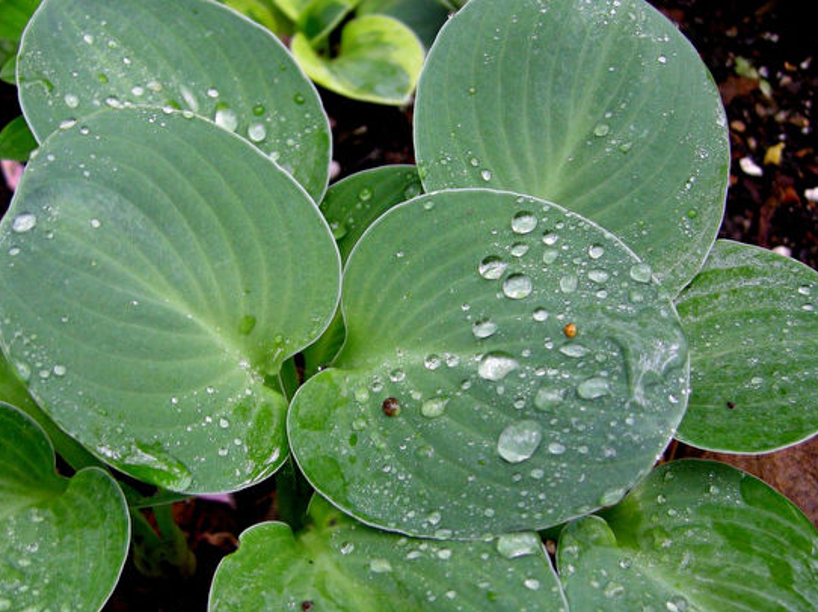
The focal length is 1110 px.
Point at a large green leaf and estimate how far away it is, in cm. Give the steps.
Position in the image: (491, 370)
Edges: (295, 451), (663, 297)
Size in pixels = sqrt((663 - 295)^2 + (451 - 297)^2) = 399 px
Actual size: about 9.8 cm
Depth = focal length * actual size / size in pixels = 1110 * 9.8 / 399 = 27.3 cm
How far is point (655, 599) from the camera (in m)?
0.278
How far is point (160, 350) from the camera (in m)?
0.270
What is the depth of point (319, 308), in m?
0.290
